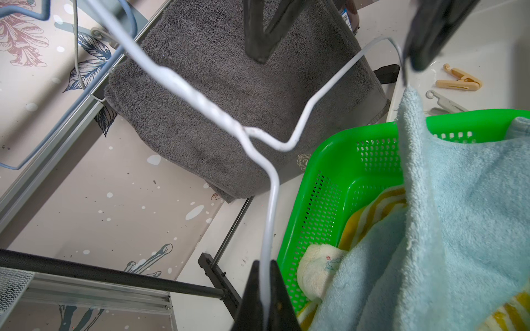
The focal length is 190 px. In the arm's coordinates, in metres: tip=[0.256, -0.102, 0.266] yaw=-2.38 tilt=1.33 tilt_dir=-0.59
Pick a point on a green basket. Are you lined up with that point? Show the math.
Green basket: pixel (354, 166)
Spot straight below the gripper: (362, 306)
Gap right in the image ~ 0.032 m (measured in the arm's xy plane; from this camera angle, the point appears left of the landing spot)
Gap up in the image ~ 0.200 m
Image right, in the arm's axes = (cos(yaw), sin(yaw)) = (cos(-2.38), sin(-2.38)) = (-0.724, -0.690)
Image up, in the arm's axes = (-sin(yaw), cos(yaw)) = (0.690, -0.724)
Move = gap right * image right + gap up * image up = 0.032 * (-0.724, -0.690) + 0.200 * (0.690, -0.724) = (0.115, -0.167) m
Target = tip + move = (0.256, -0.102) + (0.115, -0.167) = (0.371, -0.269) m
Length of the move = sqrt(0.115**2 + (-0.167)**2) = 0.203 m
Lined up (within 0.02 m)? 0.203 >= 0.02, so no
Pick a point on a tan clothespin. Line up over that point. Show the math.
Tan clothespin: pixel (470, 83)
Spot straight below the gripper: (362, 306)
Gap right in the image ~ 0.238 m
Gap up in the image ~ 0.268 m
Image right, in the arm's axes = (cos(yaw), sin(yaw)) = (cos(-2.38), sin(-2.38)) = (-0.724, -0.690)
Image up, in the arm's axes = (-sin(yaw), cos(yaw)) = (0.690, -0.724)
Move = gap right * image right + gap up * image up = 0.238 * (-0.724, -0.690) + 0.268 * (0.690, -0.724) = (0.013, -0.358) m
Target = tip + move = (0.256, -0.102) + (0.013, -0.358) = (0.269, -0.460) m
Length of the move = sqrt(0.013**2 + (-0.358)**2) = 0.358 m
Already lined up (within 0.02 m)? 0.358 >= 0.02, so no
